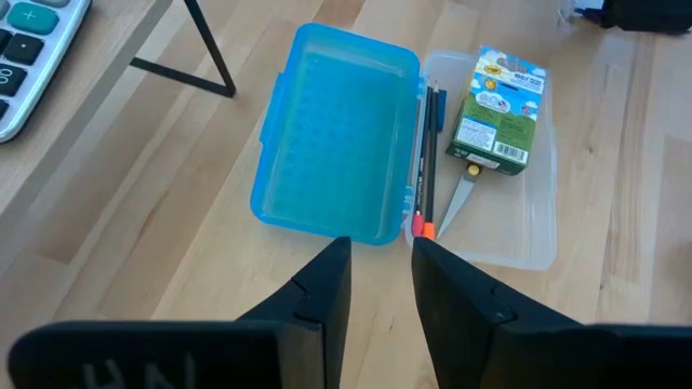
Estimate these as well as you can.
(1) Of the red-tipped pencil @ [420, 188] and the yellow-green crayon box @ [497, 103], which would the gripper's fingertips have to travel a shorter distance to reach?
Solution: red-tipped pencil
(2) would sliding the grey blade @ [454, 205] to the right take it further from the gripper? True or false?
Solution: True.
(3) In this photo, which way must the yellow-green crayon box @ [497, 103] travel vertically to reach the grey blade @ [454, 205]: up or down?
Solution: down
